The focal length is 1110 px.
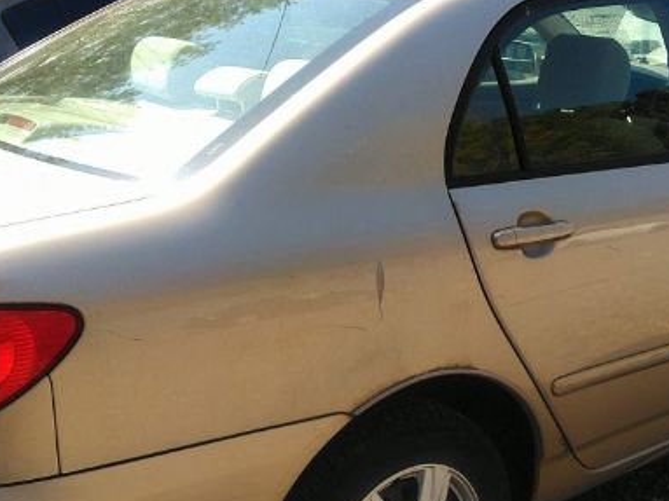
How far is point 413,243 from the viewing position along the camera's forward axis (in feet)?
7.54

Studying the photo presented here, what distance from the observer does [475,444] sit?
2.48 m

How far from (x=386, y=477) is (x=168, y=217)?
2.39 feet

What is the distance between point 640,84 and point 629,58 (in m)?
0.08

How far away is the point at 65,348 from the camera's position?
193cm

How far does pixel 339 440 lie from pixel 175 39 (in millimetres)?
1228

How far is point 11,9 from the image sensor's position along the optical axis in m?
5.61

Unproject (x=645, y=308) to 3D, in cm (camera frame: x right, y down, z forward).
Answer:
(78, 14, 275)

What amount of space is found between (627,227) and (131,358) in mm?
1300

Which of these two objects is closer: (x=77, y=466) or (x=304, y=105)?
(x=77, y=466)

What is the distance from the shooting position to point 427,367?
2.33m

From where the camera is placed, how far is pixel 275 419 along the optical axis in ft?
6.98

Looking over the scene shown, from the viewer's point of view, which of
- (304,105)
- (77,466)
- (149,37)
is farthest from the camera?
(149,37)

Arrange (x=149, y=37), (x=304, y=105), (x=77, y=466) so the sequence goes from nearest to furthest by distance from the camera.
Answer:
(x=77, y=466) < (x=304, y=105) < (x=149, y=37)

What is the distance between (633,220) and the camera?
2.69m

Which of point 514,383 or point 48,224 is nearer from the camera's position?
point 48,224

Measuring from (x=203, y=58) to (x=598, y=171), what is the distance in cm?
101

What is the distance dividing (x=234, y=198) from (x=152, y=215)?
0.54 ft

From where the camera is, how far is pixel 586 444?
2782 mm

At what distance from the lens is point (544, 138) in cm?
262

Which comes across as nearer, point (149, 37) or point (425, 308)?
point (425, 308)

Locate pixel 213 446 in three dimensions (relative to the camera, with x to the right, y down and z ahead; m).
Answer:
(-0.22, 0.36, 2.07)

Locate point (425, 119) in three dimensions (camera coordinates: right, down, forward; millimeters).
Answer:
(197, -283, 2399)
